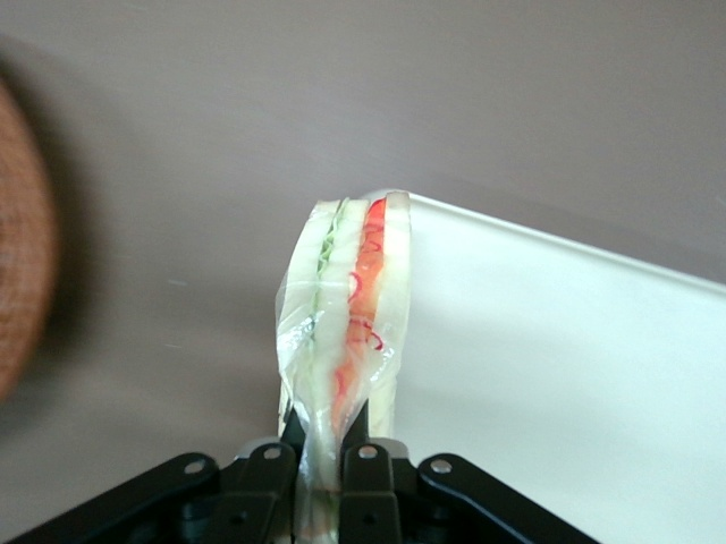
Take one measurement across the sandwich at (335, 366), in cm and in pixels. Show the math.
True size ~ 4.1 cm
Edges: (278, 366), (398, 368)
Size in pixels = sqrt((398 - 278)**2 + (368 - 366)**2) = 120 px
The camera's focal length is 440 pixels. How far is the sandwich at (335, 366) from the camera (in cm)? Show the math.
Depth = focal length * true size / size in pixels = 440 * 4.1 / 120 = 15.0 cm
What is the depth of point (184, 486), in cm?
10.2
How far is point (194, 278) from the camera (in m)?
0.289
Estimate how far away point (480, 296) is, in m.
0.296
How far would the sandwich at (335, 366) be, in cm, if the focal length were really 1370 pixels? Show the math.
Depth = focal length * true size / size in pixels = 1370 * 4.1 / 120 = 46.8 cm
